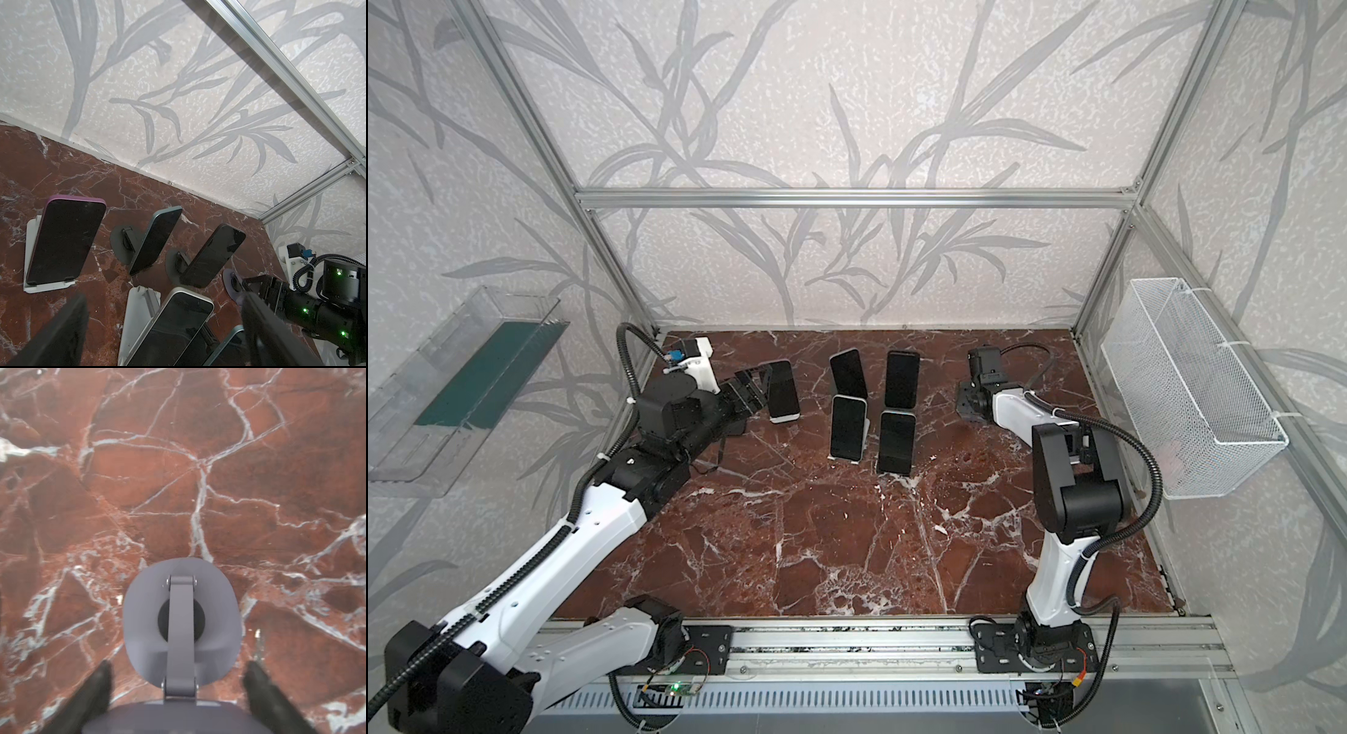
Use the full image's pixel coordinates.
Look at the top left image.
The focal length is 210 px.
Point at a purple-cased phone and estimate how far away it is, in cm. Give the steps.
Location: (66, 240)
Endpoints: (36, 233), (90, 248)
Size in the image = √((90 − 36)² + (248 − 233)²) = 56 px
Real size ≈ 7.3 cm
Distance = focal length × real size / size in the image = 210 × 7.3 / 56 = 27.4 cm
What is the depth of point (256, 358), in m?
0.081
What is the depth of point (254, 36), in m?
0.382
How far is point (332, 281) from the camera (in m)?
0.344
